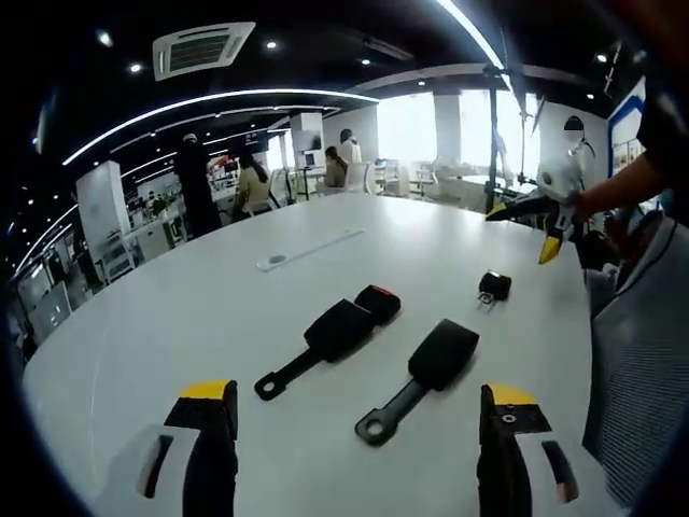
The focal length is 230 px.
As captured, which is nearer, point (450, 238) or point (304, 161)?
point (450, 238)

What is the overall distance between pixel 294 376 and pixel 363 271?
0.738 ft

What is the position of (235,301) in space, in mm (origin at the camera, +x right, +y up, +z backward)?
(-197, -42, -331)

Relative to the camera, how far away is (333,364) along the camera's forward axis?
231mm

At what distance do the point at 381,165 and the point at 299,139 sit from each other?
1.681 meters

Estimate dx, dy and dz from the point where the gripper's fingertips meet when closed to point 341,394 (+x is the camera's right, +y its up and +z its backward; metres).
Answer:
(-0.018, -0.056, -0.083)

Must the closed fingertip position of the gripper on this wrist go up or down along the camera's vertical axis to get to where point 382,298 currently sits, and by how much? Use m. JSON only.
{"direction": "up", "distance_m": 0.028}

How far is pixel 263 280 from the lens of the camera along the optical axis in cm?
38.4

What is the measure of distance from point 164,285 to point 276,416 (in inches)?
16.68

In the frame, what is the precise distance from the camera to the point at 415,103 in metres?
3.580

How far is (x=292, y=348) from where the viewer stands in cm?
25.0

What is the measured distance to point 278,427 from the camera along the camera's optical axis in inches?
6.53

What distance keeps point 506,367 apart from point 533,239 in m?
0.503

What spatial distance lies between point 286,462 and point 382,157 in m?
5.152

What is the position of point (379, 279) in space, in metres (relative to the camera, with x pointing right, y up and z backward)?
(0.037, -0.007, -0.371)

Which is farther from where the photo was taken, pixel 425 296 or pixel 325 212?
pixel 325 212

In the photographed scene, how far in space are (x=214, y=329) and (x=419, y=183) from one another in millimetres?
4149

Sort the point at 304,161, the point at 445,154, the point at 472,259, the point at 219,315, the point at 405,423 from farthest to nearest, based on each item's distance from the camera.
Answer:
1. the point at 445,154
2. the point at 304,161
3. the point at 472,259
4. the point at 219,315
5. the point at 405,423

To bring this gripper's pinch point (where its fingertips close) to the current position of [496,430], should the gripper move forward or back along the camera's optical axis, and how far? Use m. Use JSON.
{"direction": "back", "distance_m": 0.057}

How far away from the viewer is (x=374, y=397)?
0.193 m

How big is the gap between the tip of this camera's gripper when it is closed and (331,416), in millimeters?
97

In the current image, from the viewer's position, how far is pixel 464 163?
336.9 centimetres

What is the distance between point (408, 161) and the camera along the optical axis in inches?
162.24

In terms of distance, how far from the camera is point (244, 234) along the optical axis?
2.097 feet

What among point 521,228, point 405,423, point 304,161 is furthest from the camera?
point 304,161

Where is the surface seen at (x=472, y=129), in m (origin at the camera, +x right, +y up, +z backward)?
(2.066, 2.615, -3.112)

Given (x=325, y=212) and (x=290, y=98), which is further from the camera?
(x=290, y=98)
